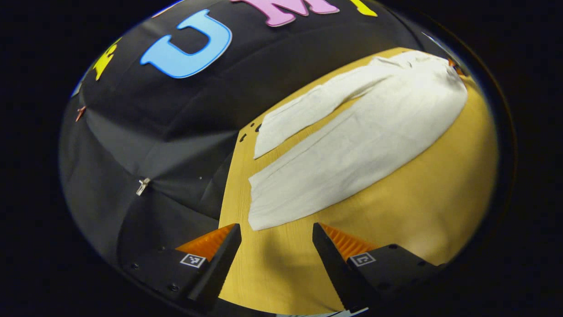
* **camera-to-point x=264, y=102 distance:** 55.0 cm
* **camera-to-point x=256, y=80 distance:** 45.4 cm
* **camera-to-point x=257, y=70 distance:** 41.8 cm
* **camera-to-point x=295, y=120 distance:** 39.5 cm
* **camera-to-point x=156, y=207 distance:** 42.2 cm
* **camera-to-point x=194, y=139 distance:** 56.3 cm
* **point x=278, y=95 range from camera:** 53.8 cm
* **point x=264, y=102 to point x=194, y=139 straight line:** 35.6 cm
